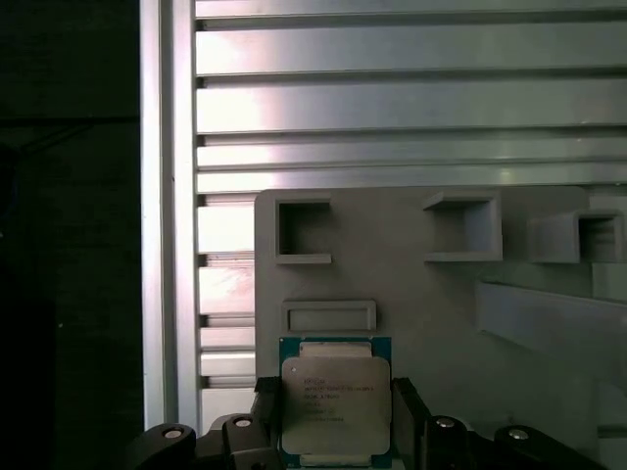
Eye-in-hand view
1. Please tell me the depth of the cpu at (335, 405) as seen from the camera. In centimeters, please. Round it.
About 15 cm.
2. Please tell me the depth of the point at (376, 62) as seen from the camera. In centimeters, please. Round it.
About 26 cm.
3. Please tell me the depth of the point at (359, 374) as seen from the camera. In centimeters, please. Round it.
About 15 cm.
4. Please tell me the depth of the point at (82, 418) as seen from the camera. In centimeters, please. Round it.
About 107 cm.
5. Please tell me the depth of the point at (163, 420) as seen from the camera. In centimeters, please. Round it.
About 25 cm.
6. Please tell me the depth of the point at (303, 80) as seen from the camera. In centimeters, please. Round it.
About 26 cm.
